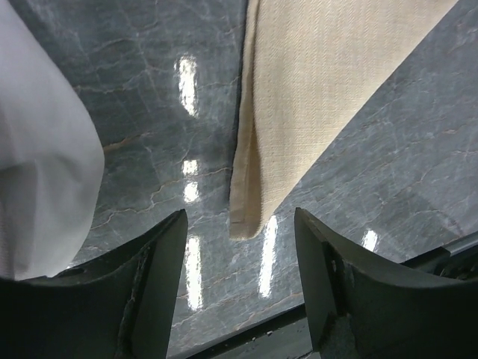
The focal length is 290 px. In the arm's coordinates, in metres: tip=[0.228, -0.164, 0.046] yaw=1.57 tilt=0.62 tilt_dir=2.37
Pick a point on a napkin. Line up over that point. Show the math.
Napkin: at (322, 90)
Going straight down, the gripper lands at: (211, 186)
Gap right in the picture ≈ 0.070 m
Gap up in the picture ≈ 0.054 m
Picture right, in the arm's axes = (cos(yaw), sin(yaw)) = (cos(1.57), sin(1.57)) = (0.001, 1.000)
Picture up, in the arm's axes = (-sin(yaw), cos(yaw)) = (-1.000, 0.001)
Move = gap right * picture right + gap up * picture up = 0.070 * (0.001, 1.000) + 0.054 * (-1.000, 0.001) = (-0.054, 0.070) m
Target = tip + move = (0.228, -0.164) + (-0.054, 0.070) = (0.174, -0.094) m
Distance to move = sqrt((-0.054)^2 + 0.070^2) = 0.088 m
Already lined up (within 0.02 m)? 0.088 >= 0.02, so no
